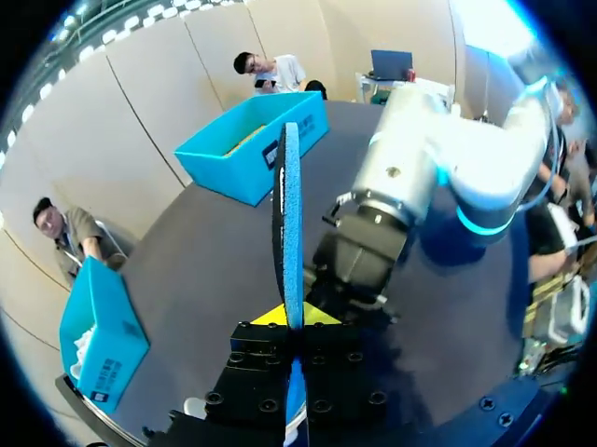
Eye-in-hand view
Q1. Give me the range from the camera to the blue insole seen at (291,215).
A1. around 84 mm

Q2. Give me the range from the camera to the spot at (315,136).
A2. around 536 mm

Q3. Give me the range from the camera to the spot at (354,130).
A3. around 551 mm

